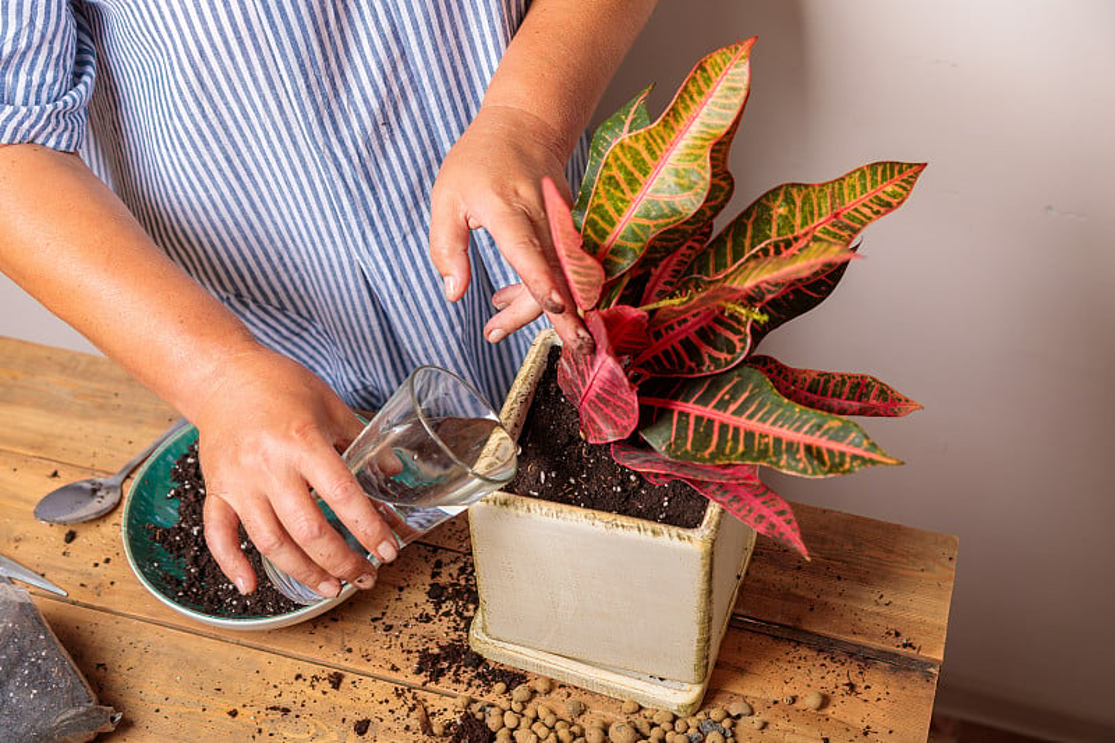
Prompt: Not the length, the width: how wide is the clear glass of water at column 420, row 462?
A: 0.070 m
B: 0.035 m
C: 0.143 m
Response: A

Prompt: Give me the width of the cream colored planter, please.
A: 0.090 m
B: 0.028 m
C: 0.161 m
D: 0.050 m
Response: C

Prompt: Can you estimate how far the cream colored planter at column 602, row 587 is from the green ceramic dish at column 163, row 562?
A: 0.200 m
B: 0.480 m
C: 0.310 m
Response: C

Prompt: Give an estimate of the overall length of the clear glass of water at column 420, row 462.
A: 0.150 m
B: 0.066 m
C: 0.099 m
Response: A

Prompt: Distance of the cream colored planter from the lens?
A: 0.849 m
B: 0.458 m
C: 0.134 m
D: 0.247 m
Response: A

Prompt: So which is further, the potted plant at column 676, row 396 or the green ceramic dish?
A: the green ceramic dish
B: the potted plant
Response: A

